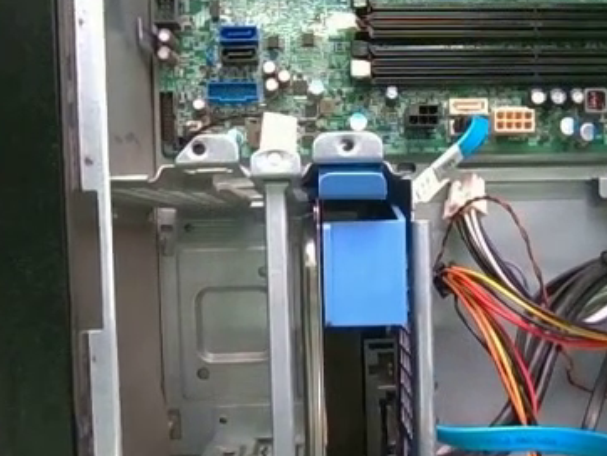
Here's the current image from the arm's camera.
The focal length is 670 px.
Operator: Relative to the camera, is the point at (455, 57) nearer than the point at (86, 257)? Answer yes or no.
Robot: no
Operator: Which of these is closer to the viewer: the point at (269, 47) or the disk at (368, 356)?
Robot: disk at (368, 356)
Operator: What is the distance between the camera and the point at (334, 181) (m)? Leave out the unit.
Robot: 0.162
